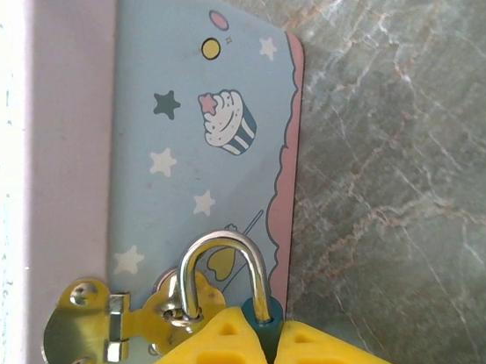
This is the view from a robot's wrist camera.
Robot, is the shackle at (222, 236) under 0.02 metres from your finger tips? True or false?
false

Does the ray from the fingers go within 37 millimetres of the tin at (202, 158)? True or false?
false

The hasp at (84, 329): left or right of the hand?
Left, that's it.

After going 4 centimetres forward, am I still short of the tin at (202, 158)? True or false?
false

